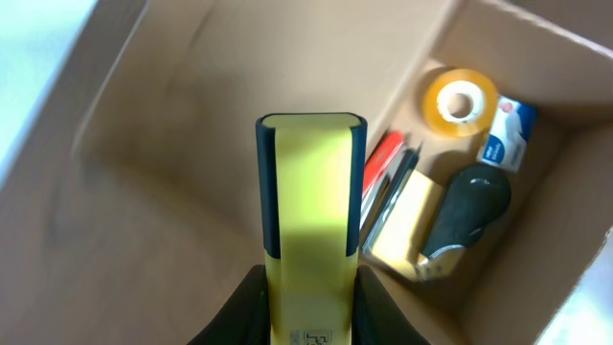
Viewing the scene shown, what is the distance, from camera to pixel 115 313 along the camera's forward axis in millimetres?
322

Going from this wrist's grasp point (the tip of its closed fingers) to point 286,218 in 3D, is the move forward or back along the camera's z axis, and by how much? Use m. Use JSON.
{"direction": "back", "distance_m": 0.023}

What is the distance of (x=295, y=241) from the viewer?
2.91 inches

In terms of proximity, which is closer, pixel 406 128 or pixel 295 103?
pixel 295 103

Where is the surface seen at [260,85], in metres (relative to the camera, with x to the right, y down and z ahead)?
(-0.030, -0.054, 0.193)

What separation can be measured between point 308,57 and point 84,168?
0.291 m

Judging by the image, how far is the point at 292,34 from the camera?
7.48 inches

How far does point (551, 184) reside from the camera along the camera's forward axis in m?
0.234

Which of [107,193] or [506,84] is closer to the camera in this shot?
[506,84]

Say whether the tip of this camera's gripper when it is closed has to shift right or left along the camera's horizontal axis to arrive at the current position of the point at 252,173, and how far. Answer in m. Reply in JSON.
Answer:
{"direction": "left", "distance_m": 0.034}

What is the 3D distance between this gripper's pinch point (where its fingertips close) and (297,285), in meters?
0.019

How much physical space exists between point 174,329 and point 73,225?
15.9 centimetres

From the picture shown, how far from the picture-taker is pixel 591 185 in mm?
191

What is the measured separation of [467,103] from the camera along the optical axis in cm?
25.6

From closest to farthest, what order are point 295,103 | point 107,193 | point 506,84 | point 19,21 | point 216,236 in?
1. point 295,103
2. point 506,84
3. point 216,236
4. point 107,193
5. point 19,21

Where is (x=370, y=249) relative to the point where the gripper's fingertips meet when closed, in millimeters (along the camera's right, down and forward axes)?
(52, 31, 167)

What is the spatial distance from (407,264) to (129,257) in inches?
10.88

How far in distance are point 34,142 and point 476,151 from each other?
1.511 ft

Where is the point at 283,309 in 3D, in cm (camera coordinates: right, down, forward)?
(-0.7, 3.5, 7.9)

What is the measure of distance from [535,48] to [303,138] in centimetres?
19.7

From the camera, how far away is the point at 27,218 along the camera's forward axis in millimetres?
345

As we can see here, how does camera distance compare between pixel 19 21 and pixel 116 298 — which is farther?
pixel 19 21

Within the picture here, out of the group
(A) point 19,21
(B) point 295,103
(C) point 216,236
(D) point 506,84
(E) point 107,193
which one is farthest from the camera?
(A) point 19,21

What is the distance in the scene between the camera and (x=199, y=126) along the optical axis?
0.650ft

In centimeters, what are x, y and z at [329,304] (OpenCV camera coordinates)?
(0.5, 3.3, 7.9)

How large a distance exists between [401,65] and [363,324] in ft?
0.507

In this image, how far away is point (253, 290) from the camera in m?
0.076
